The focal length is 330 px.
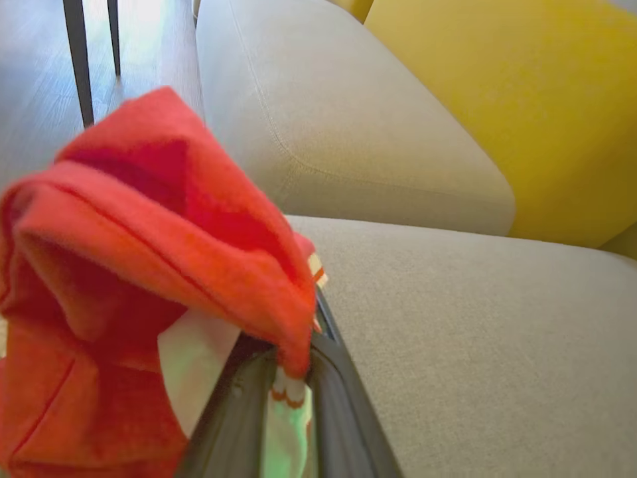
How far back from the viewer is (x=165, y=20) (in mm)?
1393

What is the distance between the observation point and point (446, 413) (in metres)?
0.210

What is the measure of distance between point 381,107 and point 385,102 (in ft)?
0.097

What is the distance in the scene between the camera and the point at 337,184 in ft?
1.412

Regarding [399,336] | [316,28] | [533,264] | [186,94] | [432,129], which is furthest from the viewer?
[186,94]

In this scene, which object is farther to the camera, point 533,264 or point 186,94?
point 186,94

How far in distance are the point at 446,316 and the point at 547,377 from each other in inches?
3.39

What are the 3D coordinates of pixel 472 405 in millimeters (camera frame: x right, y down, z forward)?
(99, 108, 220)

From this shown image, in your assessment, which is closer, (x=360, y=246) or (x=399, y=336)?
(x=399, y=336)

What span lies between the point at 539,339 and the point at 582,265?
0.671 feet

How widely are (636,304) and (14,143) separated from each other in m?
1.118

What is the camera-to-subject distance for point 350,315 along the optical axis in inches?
9.32

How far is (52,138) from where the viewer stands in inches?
27.58

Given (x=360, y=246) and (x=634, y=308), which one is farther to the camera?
(x=634, y=308)

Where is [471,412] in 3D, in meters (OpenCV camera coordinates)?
(0.097, 0.111, 0.217)

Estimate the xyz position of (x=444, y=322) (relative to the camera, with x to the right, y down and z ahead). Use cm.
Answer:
(9.8, 6.6, 26.7)

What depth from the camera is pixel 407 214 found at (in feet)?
1.618

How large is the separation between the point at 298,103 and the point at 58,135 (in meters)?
0.635

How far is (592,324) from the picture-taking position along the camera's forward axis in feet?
1.123

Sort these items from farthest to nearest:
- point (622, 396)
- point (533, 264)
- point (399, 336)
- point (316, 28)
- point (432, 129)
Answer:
point (316, 28), point (432, 129), point (533, 264), point (622, 396), point (399, 336)

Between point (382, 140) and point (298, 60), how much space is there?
25.4 centimetres

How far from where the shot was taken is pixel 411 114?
0.576m

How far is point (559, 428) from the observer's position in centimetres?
23.3
